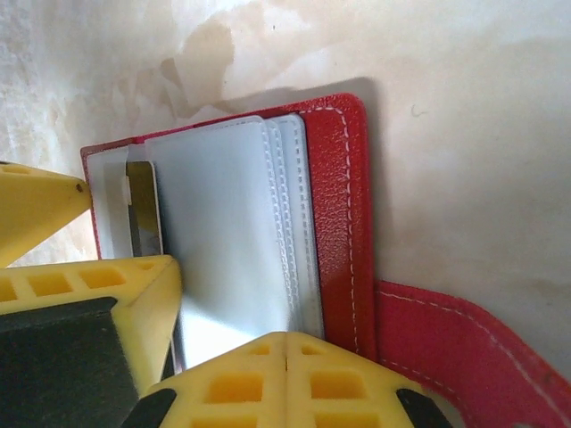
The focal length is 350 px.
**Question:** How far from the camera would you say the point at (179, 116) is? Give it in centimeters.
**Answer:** 12.2

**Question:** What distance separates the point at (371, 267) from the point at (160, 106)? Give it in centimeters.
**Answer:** 9.8

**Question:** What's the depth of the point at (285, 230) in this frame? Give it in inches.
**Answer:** 3.5

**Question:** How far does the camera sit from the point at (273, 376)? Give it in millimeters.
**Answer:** 68

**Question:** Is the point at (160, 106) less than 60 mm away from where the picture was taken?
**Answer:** No

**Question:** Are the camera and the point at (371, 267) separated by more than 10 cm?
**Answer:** No

